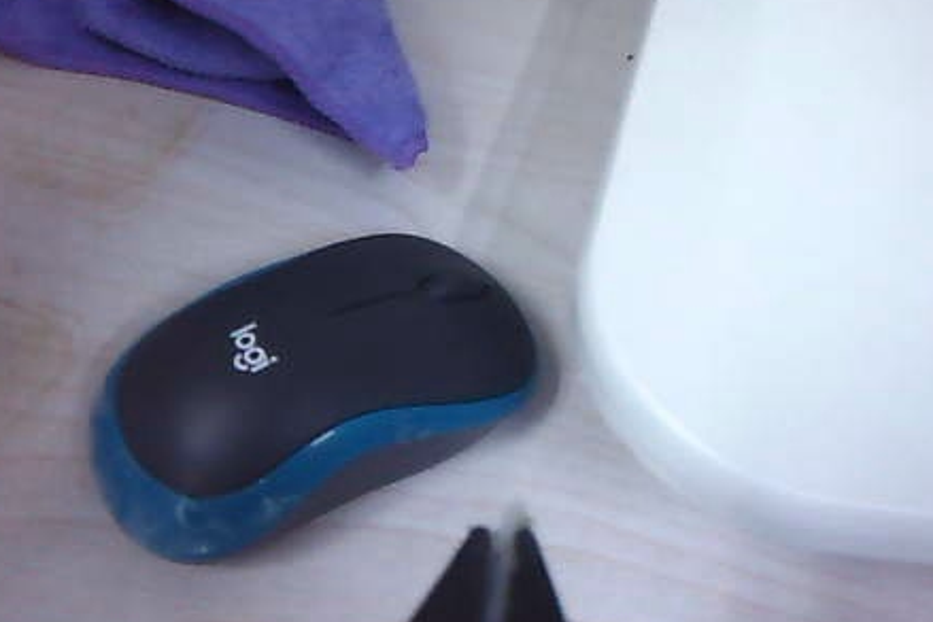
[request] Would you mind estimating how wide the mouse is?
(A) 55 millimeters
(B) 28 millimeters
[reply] (A)
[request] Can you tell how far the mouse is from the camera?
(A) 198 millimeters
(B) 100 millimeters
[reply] (A)
